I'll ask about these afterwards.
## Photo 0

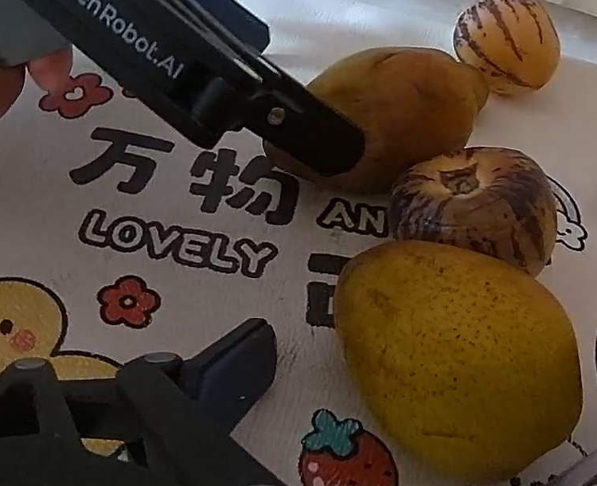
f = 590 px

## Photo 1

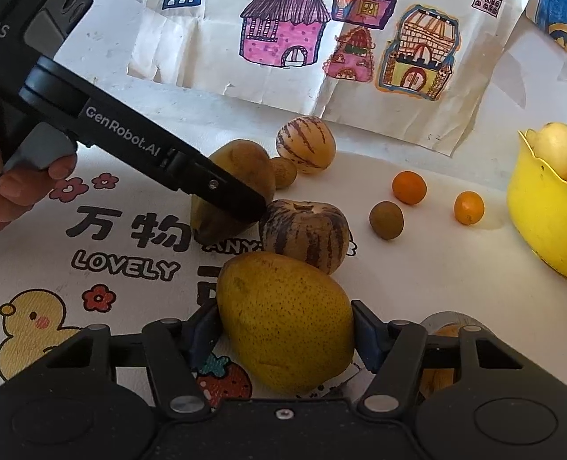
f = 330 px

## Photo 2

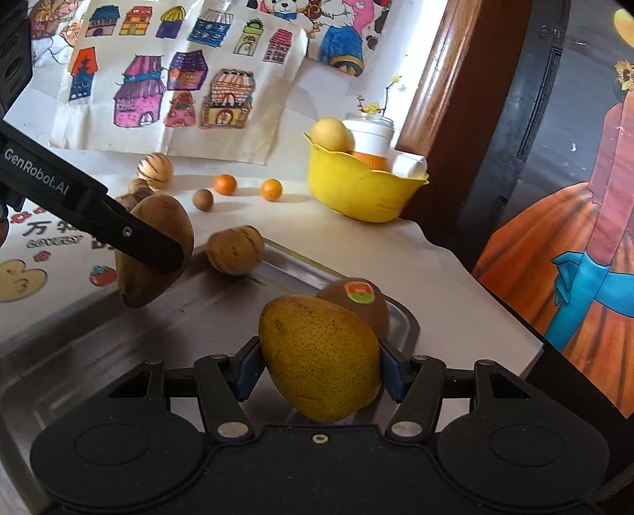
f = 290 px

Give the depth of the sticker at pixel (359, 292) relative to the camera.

19.4 cm

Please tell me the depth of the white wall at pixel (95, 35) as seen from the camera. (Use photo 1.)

24.8 cm

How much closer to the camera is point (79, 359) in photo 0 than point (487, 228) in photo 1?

14.5 cm

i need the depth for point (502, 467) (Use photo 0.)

11.4 cm

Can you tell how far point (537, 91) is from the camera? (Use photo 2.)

43.8 cm

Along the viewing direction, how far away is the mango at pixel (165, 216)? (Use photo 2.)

15.2 cm

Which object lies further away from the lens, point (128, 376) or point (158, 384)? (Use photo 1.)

Point (128, 376)

